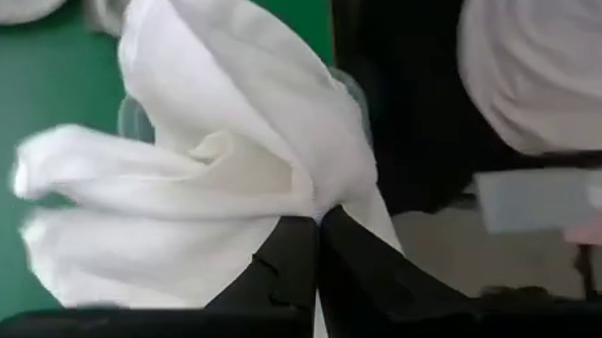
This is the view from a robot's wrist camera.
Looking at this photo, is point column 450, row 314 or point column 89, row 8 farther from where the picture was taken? In terms of distance to the camera, between point column 450, row 314 and point column 89, row 8 the larger belongs to point column 89, row 8.
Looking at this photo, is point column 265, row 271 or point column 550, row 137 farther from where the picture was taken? In terms of distance to the camera, between point column 265, row 271 and point column 550, row 137 the larger belongs to point column 550, row 137.
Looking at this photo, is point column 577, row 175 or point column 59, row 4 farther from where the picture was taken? In terms of distance to the camera, between point column 577, row 175 and point column 59, row 4 the larger belongs to point column 577, row 175.
